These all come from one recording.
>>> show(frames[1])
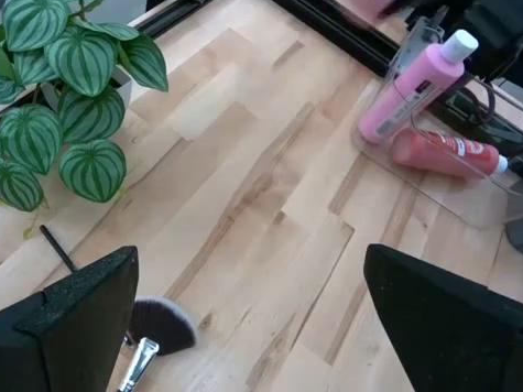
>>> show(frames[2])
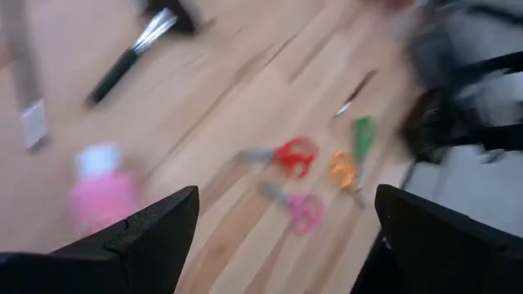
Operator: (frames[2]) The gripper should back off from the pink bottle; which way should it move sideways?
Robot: Right
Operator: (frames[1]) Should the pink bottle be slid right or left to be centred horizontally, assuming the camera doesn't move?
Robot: Left
